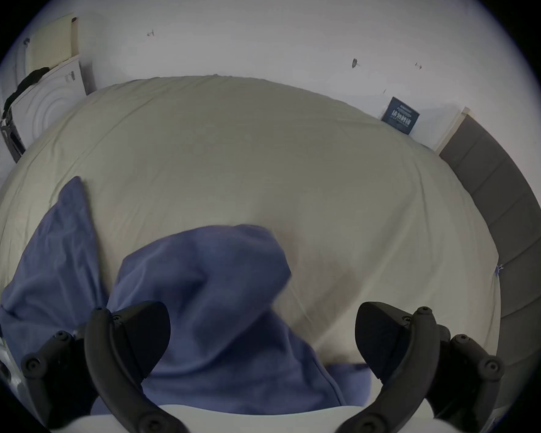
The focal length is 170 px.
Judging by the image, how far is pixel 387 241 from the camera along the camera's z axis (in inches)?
7.47

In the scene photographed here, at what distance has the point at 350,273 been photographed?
15.9 cm

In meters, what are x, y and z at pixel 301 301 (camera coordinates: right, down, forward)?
(0.027, 0.074, 0.138)

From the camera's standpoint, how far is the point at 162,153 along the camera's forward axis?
20.9 centimetres

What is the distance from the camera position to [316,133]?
306 mm

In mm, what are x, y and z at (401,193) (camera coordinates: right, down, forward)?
(233, -43, 252)

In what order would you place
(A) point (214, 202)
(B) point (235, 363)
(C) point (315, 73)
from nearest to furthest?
(B) point (235, 363), (A) point (214, 202), (C) point (315, 73)

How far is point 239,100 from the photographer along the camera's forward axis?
355 millimetres

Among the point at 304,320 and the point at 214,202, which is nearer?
the point at 304,320

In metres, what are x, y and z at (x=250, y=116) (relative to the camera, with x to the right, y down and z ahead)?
(-0.037, -0.198, 0.306)

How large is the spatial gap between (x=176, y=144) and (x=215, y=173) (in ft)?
0.32

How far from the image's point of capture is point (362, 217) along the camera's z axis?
20.3 cm

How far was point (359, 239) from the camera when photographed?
0.18 metres

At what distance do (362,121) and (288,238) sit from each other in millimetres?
483

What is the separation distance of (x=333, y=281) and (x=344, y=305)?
27 mm

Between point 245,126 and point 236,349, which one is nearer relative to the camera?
point 236,349

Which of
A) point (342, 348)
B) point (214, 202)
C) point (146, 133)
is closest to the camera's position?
point (342, 348)

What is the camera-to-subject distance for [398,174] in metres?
0.29

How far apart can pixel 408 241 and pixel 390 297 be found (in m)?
0.10

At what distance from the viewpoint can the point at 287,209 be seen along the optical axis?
18.9 centimetres

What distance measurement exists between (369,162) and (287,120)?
0.18m

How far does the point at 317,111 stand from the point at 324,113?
0.063ft

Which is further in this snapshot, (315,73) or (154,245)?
(315,73)
